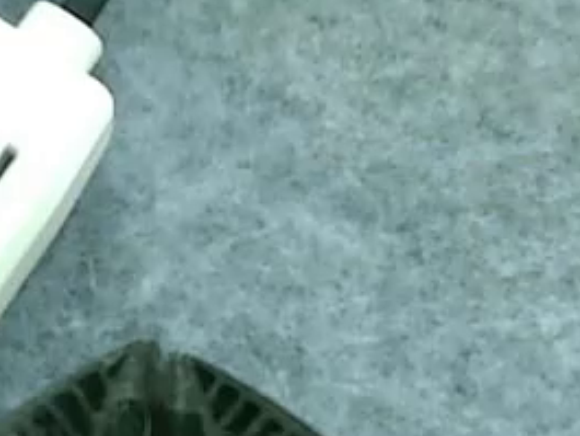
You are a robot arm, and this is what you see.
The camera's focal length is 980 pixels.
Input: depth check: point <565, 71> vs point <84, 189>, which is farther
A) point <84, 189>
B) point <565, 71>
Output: B) point <565, 71>
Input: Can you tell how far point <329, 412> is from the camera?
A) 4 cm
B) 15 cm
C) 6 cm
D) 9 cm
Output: B) 15 cm
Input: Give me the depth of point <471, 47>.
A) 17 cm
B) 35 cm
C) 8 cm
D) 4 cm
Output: A) 17 cm
